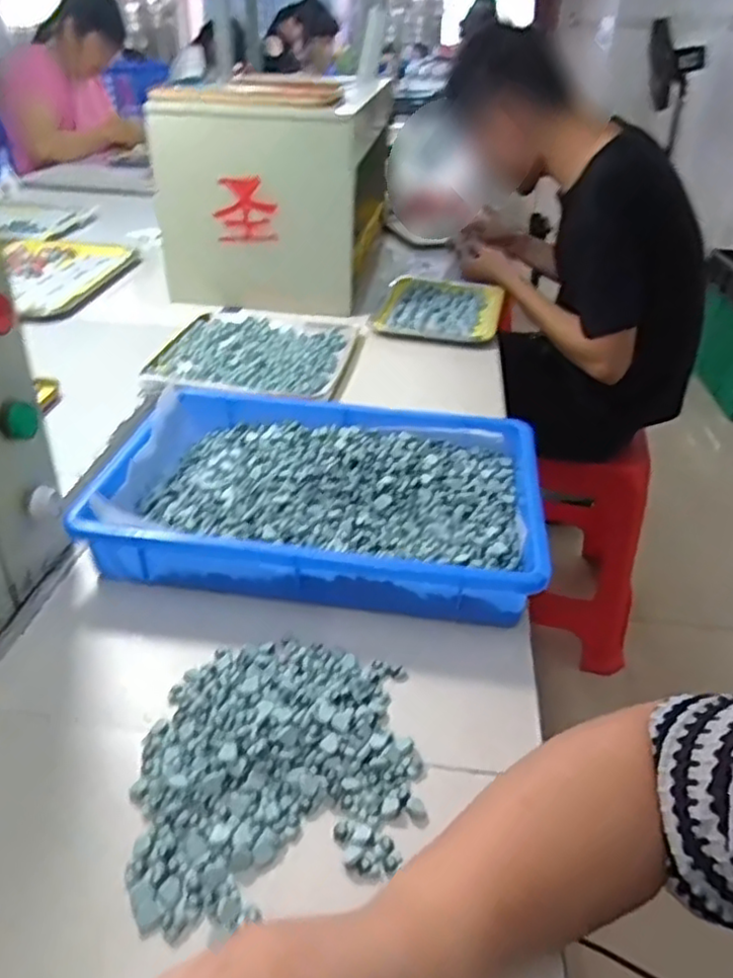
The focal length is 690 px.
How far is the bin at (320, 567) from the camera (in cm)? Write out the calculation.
Edges: (64, 518), (552, 570)
Physical size ≈ 43.9 cm
Size in pixels = √((552 − 64)² + (570 − 518)²) = 491 px
Depth = focal length × physical size ÷ size in pixels = 690 × 43.9 ÷ 491 = 61.7 cm
